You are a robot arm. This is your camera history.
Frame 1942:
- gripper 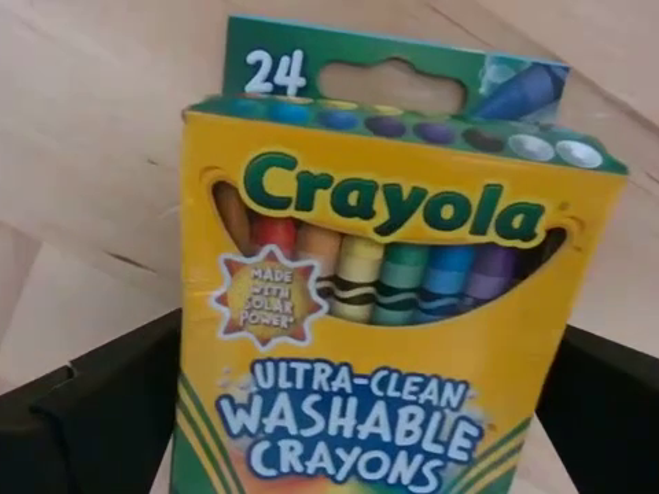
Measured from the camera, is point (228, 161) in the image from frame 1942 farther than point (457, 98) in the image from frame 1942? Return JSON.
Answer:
{"estimate": false}
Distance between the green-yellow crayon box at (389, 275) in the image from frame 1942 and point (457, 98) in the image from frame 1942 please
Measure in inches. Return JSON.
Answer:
{"estimate_in": 1.9}
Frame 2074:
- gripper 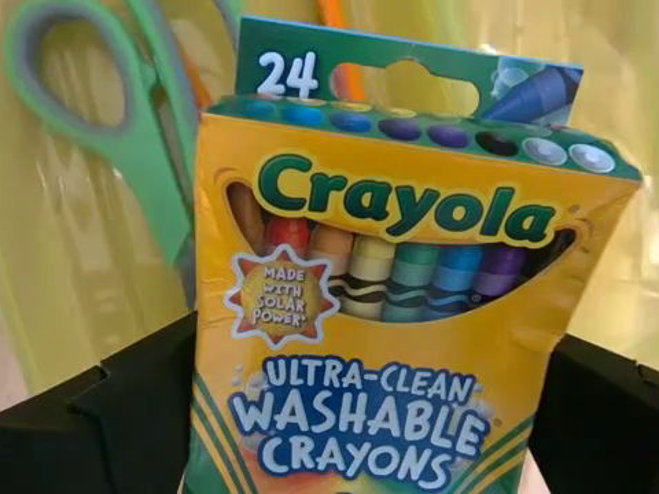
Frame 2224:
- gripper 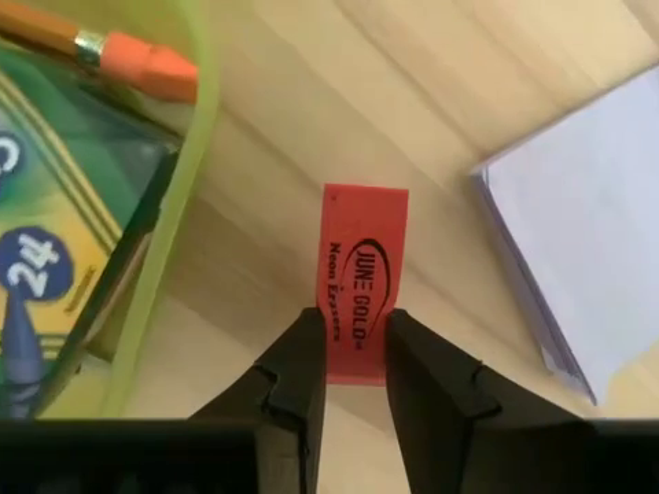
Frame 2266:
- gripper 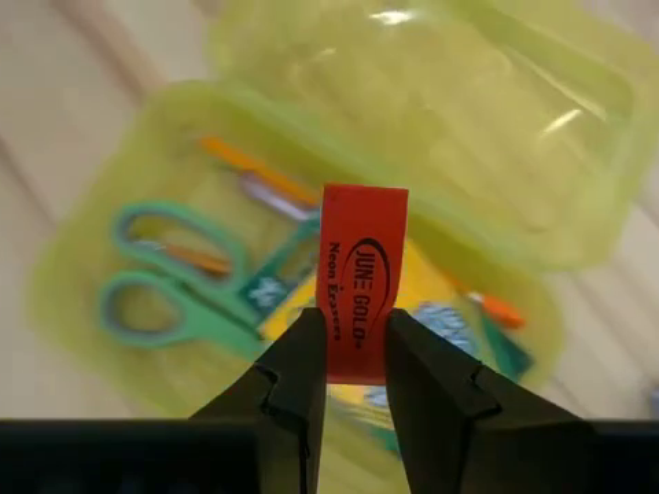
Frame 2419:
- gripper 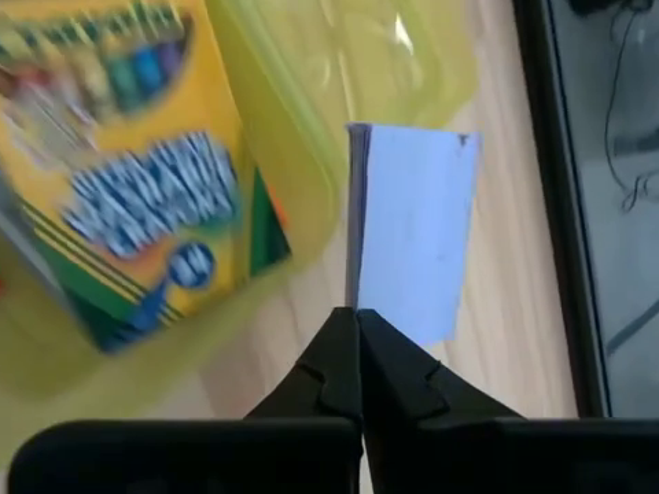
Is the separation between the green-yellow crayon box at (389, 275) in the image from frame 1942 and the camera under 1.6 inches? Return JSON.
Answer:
{"estimate": false}
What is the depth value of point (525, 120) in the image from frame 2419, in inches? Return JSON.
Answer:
{"estimate_in": 13.4}
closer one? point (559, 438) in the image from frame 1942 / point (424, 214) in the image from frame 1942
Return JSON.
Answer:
{"estimate": "point (424, 214) in the image from frame 1942"}
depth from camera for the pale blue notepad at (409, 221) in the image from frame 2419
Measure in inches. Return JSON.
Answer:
{"estimate_in": 5.3}
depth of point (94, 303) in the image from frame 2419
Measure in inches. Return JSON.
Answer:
{"estimate_in": 5.1}
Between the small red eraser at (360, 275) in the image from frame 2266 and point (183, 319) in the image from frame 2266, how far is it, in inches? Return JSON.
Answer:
{"estimate_in": 6.0}
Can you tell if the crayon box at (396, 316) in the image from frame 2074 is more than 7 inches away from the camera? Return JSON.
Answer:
{"estimate": false}
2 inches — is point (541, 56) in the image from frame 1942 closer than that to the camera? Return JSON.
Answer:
{"estimate": false}
